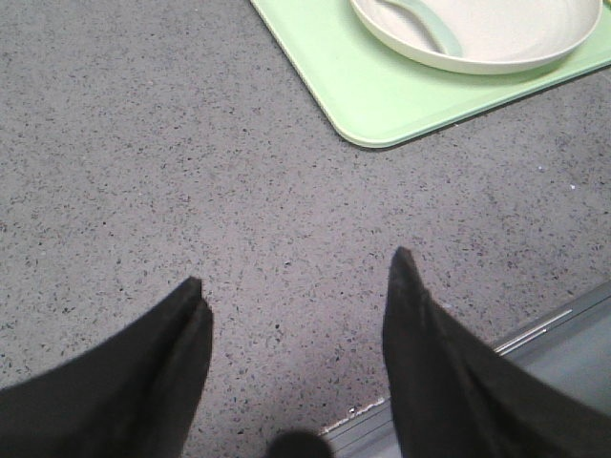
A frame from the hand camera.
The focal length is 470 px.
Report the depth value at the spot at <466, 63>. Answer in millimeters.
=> Estimated at 365 mm.
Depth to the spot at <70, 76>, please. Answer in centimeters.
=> Approximately 39.2 cm.
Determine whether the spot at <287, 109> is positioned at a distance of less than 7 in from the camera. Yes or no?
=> No.
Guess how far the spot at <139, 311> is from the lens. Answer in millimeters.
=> Depth: 283 mm.
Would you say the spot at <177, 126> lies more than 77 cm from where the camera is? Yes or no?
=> No.
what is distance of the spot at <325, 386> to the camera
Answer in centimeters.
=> Looks like 26.0 cm.
